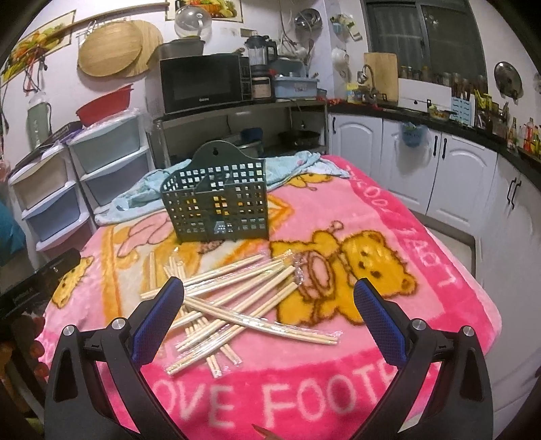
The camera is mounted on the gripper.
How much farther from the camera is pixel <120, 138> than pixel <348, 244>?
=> 0.300 m
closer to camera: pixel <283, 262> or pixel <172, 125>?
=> pixel <283, 262>
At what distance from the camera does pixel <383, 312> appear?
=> 0.074 m
